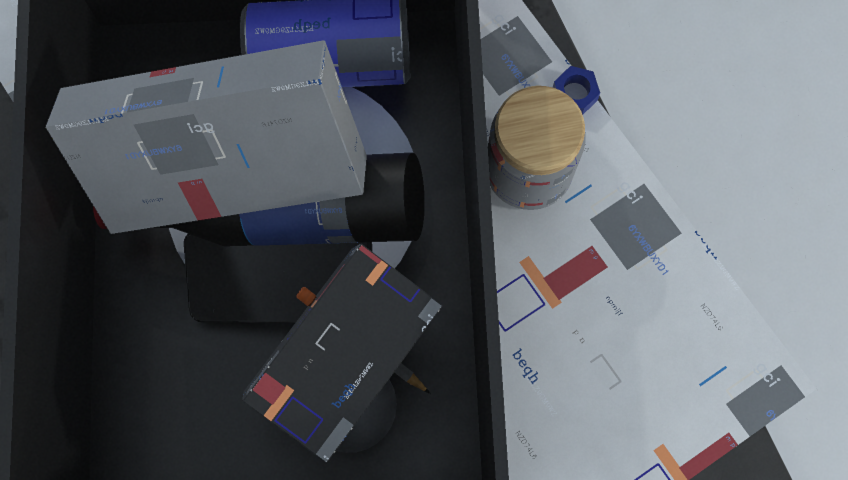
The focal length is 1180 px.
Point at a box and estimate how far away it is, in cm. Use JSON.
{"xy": [211, 138], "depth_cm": 72.6}
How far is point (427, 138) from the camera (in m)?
0.919
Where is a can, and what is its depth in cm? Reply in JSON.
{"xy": [346, 31], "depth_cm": 85.4}
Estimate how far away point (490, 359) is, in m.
0.707
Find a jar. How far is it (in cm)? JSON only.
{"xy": [535, 147], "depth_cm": 81.8}
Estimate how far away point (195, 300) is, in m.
0.865
